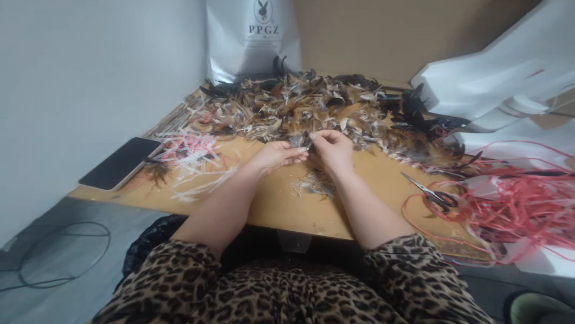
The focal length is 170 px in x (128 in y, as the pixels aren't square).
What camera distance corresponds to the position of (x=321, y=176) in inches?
15.37

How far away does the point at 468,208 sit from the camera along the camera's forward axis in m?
0.385

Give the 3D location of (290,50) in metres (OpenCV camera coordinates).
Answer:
(0.009, -0.448, 0.531)

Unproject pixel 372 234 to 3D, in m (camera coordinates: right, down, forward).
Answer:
(0.136, 0.156, 0.273)

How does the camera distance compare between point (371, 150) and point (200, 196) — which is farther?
point (371, 150)

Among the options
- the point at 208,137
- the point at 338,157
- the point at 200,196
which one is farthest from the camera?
the point at 208,137

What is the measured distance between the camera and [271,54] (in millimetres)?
503

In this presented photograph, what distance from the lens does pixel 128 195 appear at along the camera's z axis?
32.4 centimetres

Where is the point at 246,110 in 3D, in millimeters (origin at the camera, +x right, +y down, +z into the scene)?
(-108, -179, 453)

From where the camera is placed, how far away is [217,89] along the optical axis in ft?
1.654

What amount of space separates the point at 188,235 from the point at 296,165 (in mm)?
272

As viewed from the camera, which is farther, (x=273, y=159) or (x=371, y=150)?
(x=371, y=150)

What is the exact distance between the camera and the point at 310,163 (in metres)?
0.423

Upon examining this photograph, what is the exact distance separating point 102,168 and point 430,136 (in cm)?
80.4

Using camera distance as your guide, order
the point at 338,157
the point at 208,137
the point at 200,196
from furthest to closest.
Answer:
the point at 208,137, the point at 200,196, the point at 338,157

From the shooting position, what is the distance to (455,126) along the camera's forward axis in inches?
22.43

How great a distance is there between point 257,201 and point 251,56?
0.521m

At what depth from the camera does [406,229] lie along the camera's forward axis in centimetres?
26.6

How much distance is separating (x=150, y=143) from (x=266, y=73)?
1.425 feet

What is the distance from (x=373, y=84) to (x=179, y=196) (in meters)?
0.794

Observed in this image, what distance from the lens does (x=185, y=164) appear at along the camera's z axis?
0.369 m

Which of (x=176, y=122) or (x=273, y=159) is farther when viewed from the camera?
(x=176, y=122)

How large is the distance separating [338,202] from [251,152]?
0.251m
